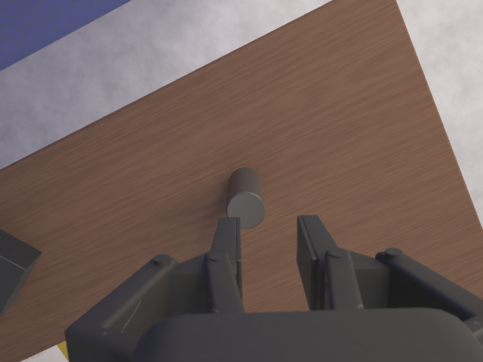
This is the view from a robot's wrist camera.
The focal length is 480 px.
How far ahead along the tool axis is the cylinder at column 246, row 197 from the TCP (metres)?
0.171 m
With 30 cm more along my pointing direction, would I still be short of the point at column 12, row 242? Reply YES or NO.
NO
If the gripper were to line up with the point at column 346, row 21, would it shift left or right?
right
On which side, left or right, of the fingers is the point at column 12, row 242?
left
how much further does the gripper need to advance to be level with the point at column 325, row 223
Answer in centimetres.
24.1 cm
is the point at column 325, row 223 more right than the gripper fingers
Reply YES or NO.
YES
